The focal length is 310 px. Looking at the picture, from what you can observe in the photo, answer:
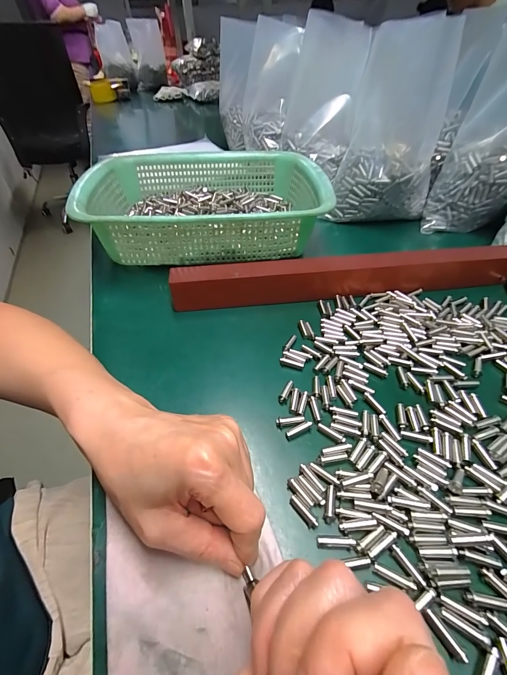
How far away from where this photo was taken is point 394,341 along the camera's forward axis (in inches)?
11.24

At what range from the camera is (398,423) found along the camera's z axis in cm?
22.7

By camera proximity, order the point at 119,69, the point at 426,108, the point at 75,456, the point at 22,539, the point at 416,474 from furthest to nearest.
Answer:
1. the point at 119,69
2. the point at 75,456
3. the point at 426,108
4. the point at 22,539
5. the point at 416,474

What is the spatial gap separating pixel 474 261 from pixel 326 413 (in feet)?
0.797

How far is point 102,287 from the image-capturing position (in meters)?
0.356

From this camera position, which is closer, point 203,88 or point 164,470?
point 164,470

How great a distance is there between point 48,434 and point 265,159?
0.642 meters

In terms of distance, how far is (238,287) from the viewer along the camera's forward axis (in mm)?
315

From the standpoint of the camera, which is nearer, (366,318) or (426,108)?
(366,318)

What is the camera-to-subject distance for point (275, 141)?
1.880 ft

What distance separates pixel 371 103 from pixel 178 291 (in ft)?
1.259

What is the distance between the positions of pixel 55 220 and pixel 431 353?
2782 mm

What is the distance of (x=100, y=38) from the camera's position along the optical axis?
4.189 feet

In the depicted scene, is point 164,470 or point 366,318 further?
point 366,318

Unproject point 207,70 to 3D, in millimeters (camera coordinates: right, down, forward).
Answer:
(-188, -1090, 1260)

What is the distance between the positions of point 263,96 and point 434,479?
0.691 metres

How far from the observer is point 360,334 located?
0.296 meters

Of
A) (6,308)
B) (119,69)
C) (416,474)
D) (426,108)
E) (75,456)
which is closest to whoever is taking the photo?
(416,474)

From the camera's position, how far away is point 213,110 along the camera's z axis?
1.185 metres

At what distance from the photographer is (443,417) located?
23.0 cm

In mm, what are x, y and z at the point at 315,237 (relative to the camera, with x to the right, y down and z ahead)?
(100, -159, 493)

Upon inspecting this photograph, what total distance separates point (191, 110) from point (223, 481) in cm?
147.3

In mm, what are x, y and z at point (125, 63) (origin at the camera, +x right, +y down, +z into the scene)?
(-545, -1166, 1313)
